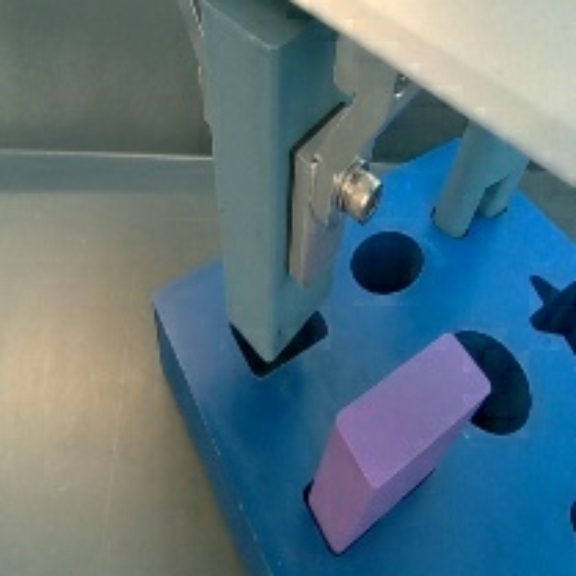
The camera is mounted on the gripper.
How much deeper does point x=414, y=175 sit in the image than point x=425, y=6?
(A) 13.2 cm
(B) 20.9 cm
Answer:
B
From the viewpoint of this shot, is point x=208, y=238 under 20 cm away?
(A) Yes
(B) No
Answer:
B
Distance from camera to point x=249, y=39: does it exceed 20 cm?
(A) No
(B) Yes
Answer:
A
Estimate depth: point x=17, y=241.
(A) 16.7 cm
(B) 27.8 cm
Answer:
B
